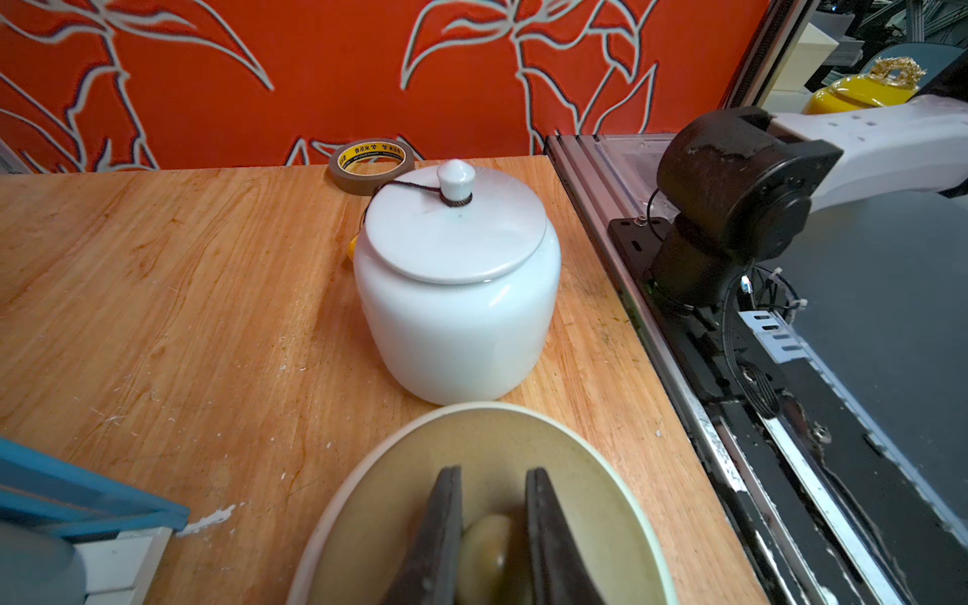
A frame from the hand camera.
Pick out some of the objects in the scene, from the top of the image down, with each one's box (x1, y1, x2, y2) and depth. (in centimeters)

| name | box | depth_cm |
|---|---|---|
| tape roll | [329, 139, 415, 196] | 42.6 |
| white ceramic jar | [354, 160, 561, 405] | 16.6 |
| green oval fruit | [456, 514, 530, 605] | 7.4 |

